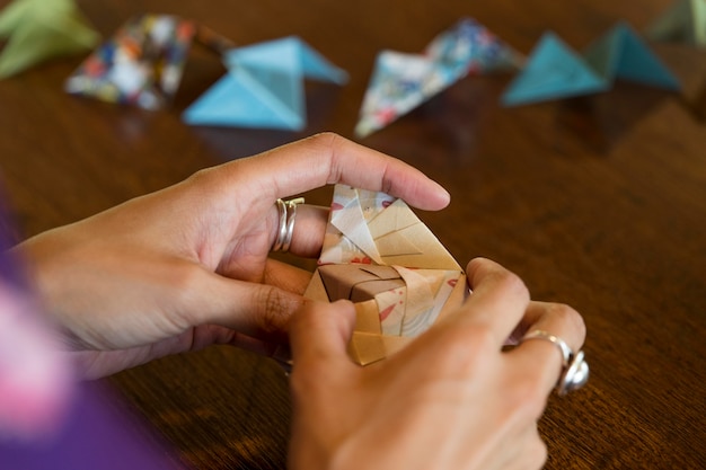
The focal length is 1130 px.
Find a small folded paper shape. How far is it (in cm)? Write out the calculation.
Position in the image: (384, 271)
Endpoints: (343, 185), (413, 336)
Size in the image = √((413 − 343)² + (336 − 185)²) = 166 px
True size ≈ 6.1 cm
Distance from the camera = focal length × true size / size in the image = 1130 × 6.1 / 166 = 41.5 cm
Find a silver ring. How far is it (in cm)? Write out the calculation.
Position in the image: (568, 363)
Endpoints: (539, 329), (582, 386)
Size in the image = √((582 − 539)² + (386 − 329)²) = 71 px
True size ≈ 2.3 cm
Distance from the camera = focal length × true size / size in the image = 1130 × 2.3 / 71 = 36.6 cm
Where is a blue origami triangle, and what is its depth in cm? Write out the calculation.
Position in the image: (263, 87)
Endpoints: (183, 118), (326, 61)
Size in the image = √((326 − 183)² + (118 − 61)²) = 154 px
True size ≈ 7.8 cm
Distance from the camera = focal length × true size / size in the image = 1130 × 7.8 / 154 = 57.2 cm
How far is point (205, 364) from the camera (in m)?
0.440
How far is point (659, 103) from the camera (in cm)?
57.3
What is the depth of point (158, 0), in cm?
66.7
